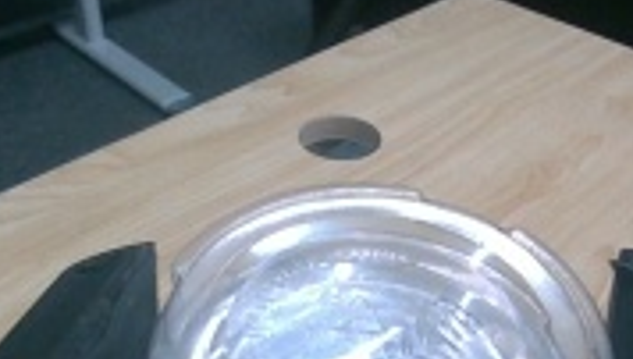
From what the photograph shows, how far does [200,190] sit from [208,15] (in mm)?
1669

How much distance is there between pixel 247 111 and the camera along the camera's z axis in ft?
1.619

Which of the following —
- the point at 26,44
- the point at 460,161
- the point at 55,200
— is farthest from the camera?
the point at 26,44

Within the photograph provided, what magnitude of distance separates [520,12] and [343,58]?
0.168 m

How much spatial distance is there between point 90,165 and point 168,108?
3.869 ft

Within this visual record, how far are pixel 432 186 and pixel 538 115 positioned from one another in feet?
0.373

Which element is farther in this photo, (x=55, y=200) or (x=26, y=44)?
(x=26, y=44)

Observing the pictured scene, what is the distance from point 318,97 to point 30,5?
5.665 ft

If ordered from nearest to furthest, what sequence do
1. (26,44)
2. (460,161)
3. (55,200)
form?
(55,200) → (460,161) → (26,44)

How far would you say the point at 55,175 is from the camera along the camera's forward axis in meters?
0.429

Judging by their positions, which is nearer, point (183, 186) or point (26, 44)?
point (183, 186)

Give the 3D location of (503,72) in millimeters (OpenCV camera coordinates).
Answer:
(130, -73, 551)

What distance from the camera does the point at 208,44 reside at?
6.197 ft

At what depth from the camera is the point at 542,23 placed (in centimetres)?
61.8

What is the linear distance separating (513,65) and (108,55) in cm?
134.3

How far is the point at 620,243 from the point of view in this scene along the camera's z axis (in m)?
0.399

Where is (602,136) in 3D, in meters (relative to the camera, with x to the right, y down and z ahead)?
(0.177, -0.025, 0.485)

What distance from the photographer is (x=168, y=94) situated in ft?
5.354

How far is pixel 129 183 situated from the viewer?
0.428 meters

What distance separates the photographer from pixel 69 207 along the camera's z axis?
16.05 inches

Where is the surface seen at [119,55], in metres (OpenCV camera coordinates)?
(-0.436, -0.270, 1.749)

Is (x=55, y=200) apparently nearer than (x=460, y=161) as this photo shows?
Yes

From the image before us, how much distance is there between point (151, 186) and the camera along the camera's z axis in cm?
42.4
